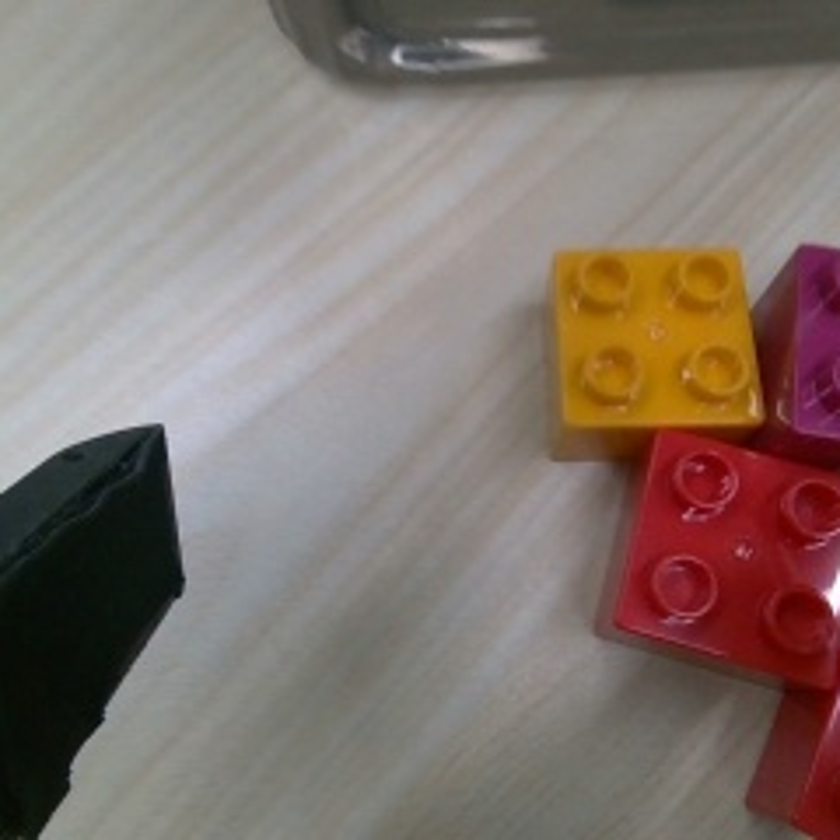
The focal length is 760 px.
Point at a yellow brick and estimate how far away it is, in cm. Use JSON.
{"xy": [656, 348], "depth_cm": 12.2}
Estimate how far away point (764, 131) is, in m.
0.160
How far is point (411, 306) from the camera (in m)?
0.147
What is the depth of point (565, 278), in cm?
12.7
